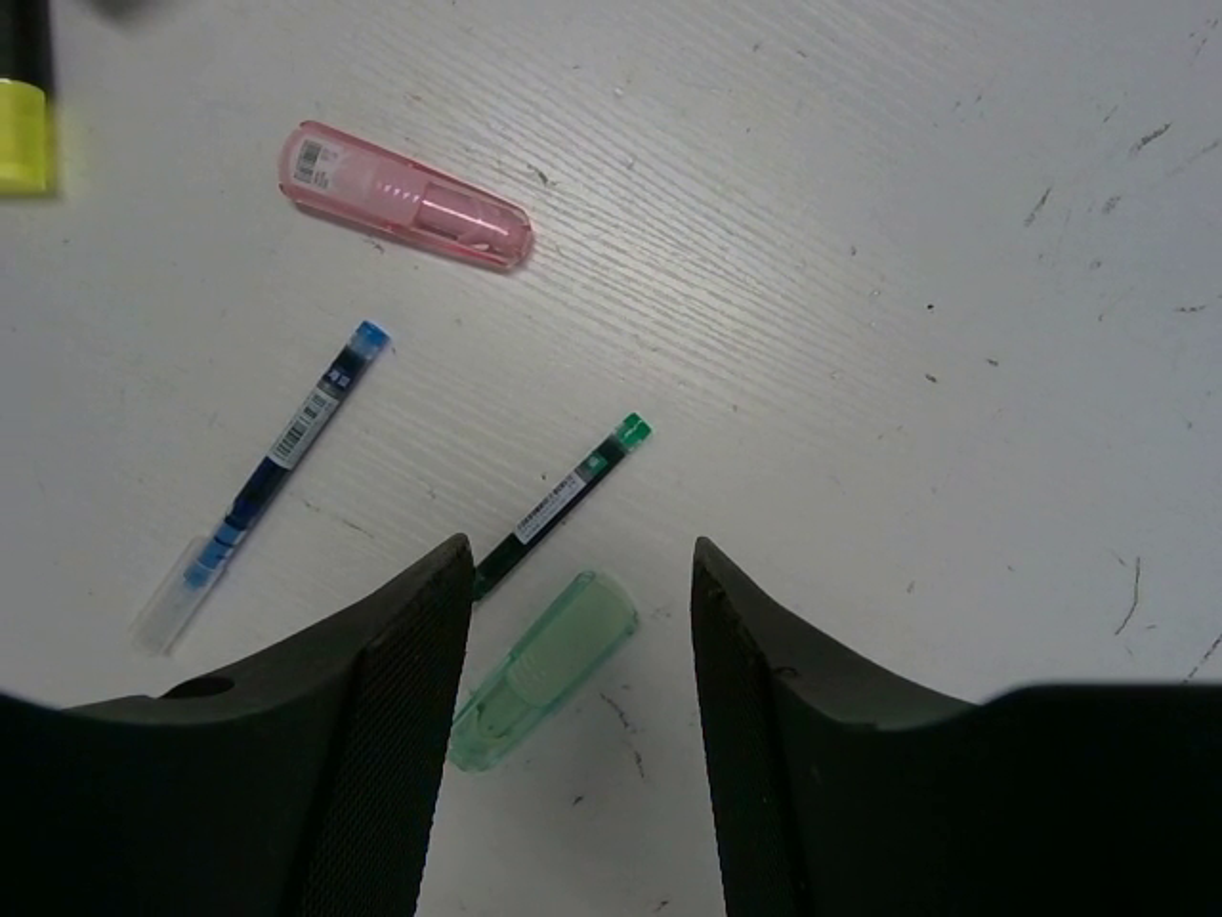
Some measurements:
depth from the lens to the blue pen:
260 millimetres
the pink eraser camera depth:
245 millimetres
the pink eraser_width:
25 millimetres
